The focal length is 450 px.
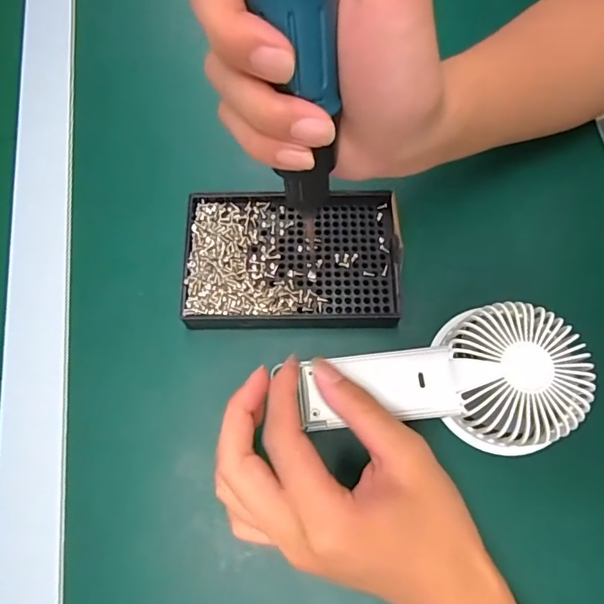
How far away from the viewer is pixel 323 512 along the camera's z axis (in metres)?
0.188

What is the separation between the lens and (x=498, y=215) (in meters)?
0.325

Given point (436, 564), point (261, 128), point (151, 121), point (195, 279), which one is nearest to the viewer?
point (261, 128)

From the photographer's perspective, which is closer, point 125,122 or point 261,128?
point 261,128

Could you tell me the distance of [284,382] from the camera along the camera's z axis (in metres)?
0.225

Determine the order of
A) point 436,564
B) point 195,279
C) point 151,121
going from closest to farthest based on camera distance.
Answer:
point 436,564 < point 195,279 < point 151,121

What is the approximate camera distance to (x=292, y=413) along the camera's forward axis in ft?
0.705

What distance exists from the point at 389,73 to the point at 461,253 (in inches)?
7.31

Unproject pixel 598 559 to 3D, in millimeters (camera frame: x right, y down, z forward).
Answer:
(171, 148, 262)

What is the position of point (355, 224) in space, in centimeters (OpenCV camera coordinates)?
(3.6, -5.3, 30.9)

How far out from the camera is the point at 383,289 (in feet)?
0.962

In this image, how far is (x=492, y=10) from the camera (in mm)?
429

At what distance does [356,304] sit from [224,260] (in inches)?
3.52

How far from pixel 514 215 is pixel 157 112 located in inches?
11.97

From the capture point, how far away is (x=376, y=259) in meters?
0.300

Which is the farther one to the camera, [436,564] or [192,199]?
[192,199]

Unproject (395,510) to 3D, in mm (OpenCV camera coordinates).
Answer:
(40, 90, 196)

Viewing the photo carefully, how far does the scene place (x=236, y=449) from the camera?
0.214 meters

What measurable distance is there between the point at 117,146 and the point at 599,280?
0.393m

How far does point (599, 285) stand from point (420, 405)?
15.8 centimetres

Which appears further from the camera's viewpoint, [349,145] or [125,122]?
[125,122]

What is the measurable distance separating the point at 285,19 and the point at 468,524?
0.738ft

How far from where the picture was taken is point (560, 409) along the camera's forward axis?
0.816ft
